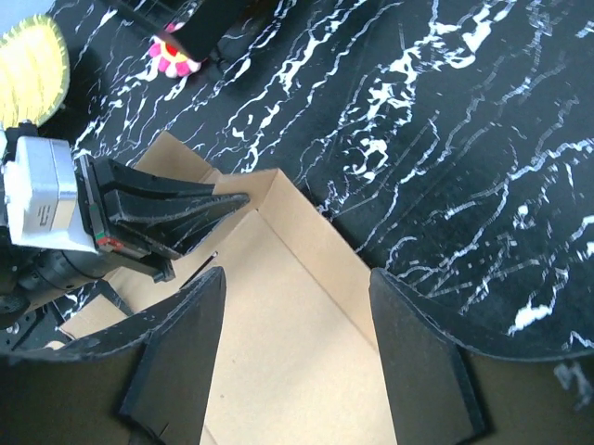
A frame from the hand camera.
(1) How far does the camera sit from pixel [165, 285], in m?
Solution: ~0.389 m.
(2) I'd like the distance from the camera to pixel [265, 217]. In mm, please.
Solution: ~363 mm.
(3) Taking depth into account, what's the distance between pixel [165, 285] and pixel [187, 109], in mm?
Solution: ~201 mm.
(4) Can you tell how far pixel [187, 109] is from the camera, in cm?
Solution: ~42.0 cm.
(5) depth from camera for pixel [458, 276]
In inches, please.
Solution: ~11.9 in.
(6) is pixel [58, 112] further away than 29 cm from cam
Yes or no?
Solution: Yes.
